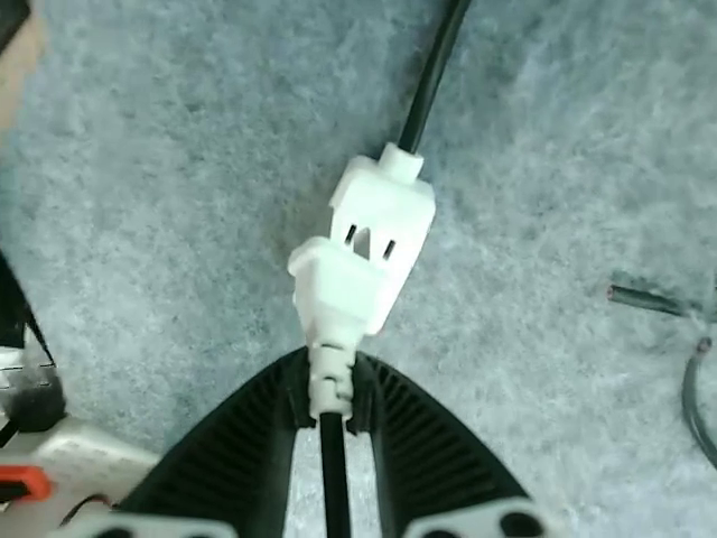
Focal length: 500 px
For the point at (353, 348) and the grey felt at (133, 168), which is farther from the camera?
The grey felt at (133, 168)
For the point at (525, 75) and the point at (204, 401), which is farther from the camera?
The point at (204, 401)
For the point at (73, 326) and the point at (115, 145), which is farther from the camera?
The point at (73, 326)
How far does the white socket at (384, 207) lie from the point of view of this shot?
13.8cm
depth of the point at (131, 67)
13.8cm
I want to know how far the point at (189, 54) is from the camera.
13.6cm
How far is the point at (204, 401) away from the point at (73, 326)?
5.6cm
